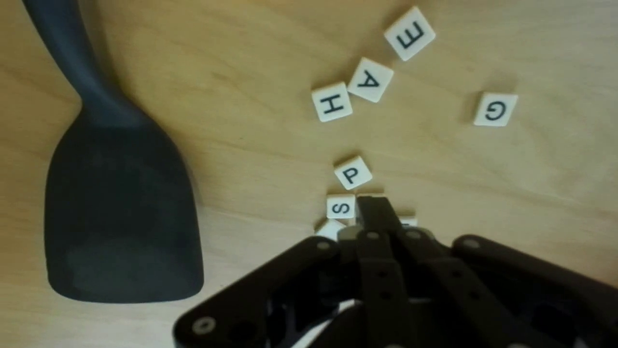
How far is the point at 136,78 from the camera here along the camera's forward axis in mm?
187

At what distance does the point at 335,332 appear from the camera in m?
0.09

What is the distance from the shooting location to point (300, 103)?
19.6 centimetres

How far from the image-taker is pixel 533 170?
22.5 cm

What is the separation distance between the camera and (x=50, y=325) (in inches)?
12.80

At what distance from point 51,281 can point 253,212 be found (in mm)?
127

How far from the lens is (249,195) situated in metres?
0.23

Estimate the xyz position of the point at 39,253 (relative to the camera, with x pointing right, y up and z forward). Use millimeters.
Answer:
(-205, -58, 268)

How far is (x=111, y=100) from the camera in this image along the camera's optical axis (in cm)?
18.2

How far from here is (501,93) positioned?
0.19 metres

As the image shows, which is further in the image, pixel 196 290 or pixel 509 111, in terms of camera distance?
pixel 196 290

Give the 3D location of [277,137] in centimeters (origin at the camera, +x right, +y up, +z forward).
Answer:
(-2.0, 2.3, 20.9)

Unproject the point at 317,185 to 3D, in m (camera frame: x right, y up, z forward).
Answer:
(0.004, -0.006, 0.230)

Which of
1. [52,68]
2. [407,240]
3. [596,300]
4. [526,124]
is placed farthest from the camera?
[526,124]

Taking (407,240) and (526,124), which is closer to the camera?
(407,240)

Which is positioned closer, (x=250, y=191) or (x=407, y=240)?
(x=407, y=240)

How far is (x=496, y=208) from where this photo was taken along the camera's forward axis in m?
0.24

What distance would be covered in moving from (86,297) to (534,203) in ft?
0.97

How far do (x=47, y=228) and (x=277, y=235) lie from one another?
139 mm

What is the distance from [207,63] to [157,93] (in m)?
0.03

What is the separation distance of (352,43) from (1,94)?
191mm

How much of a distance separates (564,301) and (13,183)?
29.3 cm

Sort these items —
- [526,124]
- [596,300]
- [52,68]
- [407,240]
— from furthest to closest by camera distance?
[526,124] → [52,68] → [407,240] → [596,300]
